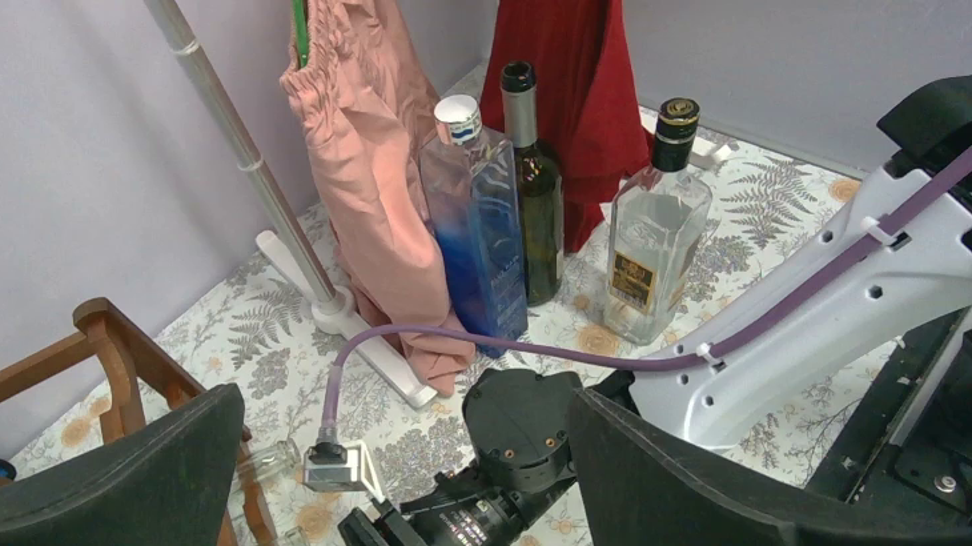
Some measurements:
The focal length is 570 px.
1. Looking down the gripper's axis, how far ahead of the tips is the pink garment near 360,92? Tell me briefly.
To be level with the pink garment near 360,92, the gripper must still advance 37.1 centimetres.
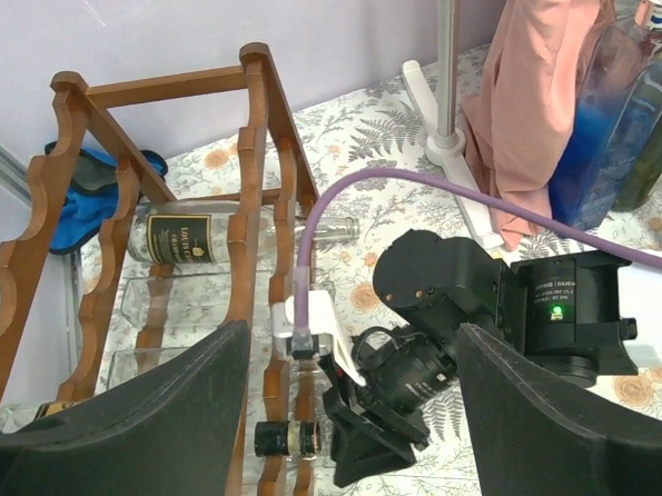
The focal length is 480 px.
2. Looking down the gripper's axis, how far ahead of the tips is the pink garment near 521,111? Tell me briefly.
To be level with the pink garment near 521,111, the gripper must still advance 32.7 centimetres.
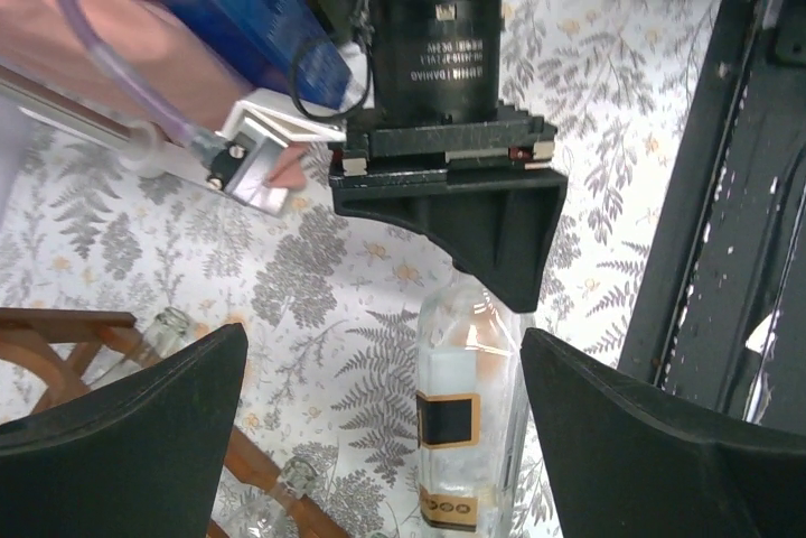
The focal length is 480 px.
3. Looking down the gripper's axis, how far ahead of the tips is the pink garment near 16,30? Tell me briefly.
To be level with the pink garment near 16,30, the gripper must still advance 15.4 centimetres.
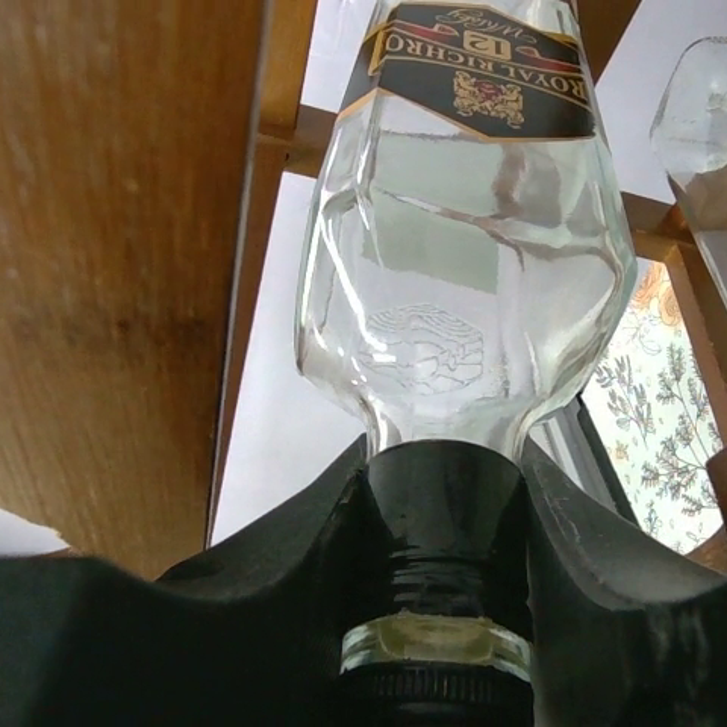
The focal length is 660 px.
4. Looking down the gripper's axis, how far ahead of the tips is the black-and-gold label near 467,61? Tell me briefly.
To be level with the black-and-gold label near 467,61, the gripper must still advance 5.0 centimetres.
